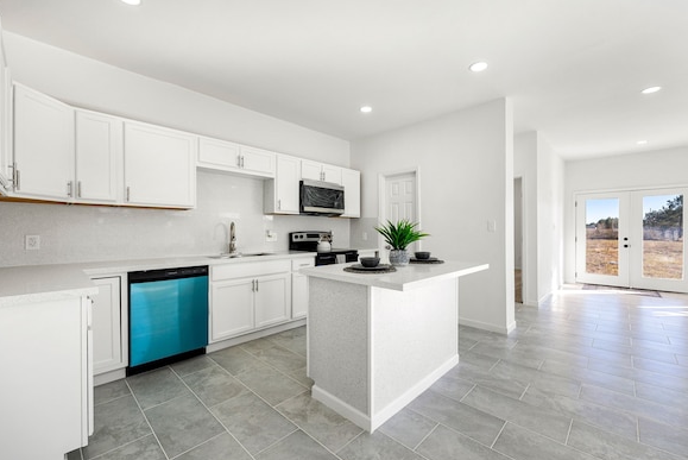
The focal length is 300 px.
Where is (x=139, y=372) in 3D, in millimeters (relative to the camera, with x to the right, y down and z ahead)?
(-1726, 1211, 2596)

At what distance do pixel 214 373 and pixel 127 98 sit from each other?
2.69m

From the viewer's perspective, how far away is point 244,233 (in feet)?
12.4

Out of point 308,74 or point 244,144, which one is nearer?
point 308,74

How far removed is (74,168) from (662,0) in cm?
438

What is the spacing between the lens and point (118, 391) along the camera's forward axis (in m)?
2.31

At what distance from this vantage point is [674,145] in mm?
5249

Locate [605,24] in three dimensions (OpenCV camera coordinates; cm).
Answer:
(193, -151, 213)

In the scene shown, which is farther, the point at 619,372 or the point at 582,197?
the point at 582,197

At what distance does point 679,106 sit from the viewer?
3561 millimetres

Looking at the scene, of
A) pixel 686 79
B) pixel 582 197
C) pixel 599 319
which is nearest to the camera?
pixel 686 79

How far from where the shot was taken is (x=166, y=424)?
75.4 inches

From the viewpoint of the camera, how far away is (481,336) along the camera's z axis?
3.32 meters

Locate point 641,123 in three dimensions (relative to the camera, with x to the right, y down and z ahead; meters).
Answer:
(4.32, -1.55, 4.17)

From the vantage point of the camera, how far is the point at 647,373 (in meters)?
2.39

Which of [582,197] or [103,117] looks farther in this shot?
[582,197]

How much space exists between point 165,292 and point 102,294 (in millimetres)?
423

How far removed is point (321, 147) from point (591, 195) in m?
5.94

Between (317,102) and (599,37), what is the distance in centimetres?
269

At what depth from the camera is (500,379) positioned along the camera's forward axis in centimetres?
236

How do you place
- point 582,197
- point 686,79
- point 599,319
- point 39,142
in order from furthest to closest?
point 582,197 → point 599,319 → point 686,79 → point 39,142

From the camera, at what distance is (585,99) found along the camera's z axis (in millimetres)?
3437

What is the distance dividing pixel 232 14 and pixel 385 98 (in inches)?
72.1
